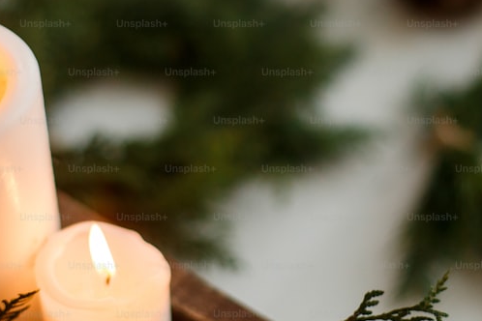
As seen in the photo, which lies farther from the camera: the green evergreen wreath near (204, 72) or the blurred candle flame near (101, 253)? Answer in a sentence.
The green evergreen wreath is further.
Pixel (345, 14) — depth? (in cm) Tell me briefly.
Looks like 93.0 centimetres.
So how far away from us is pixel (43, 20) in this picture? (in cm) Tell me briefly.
Approximately 85.3 centimetres.
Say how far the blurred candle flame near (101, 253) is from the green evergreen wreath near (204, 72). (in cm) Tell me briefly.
Around 38.2 centimetres.
